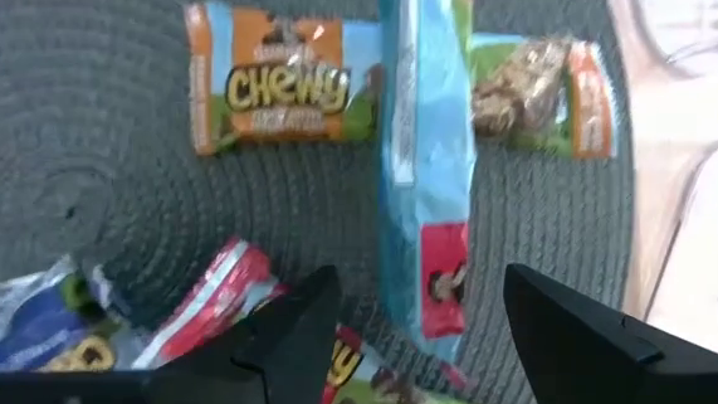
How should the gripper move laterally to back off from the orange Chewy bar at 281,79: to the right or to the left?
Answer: right
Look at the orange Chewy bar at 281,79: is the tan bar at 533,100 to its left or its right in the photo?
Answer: right
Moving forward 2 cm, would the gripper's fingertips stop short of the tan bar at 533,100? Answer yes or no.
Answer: yes
